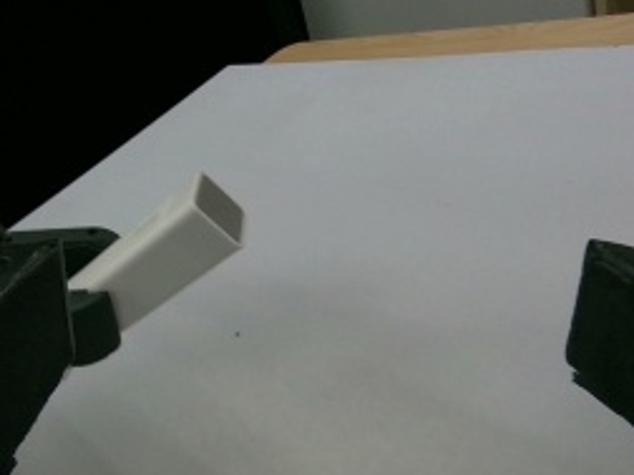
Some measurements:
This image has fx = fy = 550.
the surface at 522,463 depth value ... 186 mm
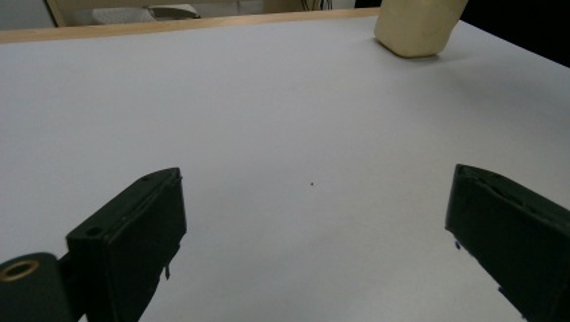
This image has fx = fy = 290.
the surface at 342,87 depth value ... 320 mm
